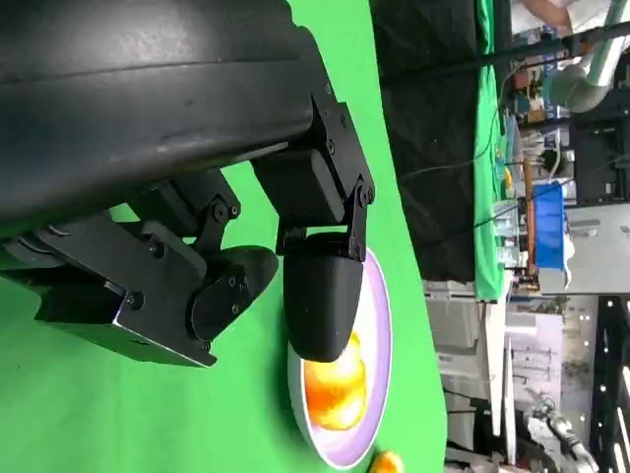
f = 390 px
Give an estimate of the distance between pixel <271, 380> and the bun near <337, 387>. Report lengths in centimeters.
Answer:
5.2cm.
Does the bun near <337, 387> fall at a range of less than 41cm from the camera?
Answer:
Yes.
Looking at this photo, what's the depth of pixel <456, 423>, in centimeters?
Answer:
334.4cm.
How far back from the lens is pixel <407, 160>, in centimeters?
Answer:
100.0cm.
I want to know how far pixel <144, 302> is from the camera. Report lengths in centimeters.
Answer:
8.4cm.
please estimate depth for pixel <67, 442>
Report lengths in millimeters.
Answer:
151mm.
